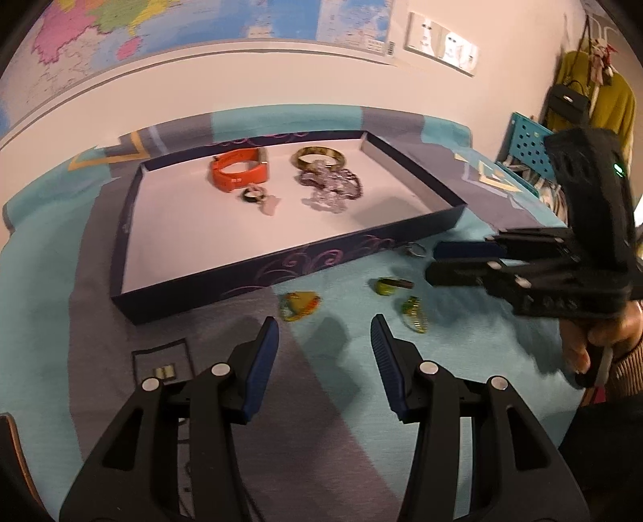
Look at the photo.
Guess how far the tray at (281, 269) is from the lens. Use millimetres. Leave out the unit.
150

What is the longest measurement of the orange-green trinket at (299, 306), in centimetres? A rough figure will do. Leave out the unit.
3

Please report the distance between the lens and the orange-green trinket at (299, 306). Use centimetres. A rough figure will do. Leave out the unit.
14

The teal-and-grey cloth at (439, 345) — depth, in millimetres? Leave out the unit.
143

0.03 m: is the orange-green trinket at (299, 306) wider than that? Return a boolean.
False

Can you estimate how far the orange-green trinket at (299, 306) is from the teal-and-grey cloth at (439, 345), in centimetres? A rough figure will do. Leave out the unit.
9

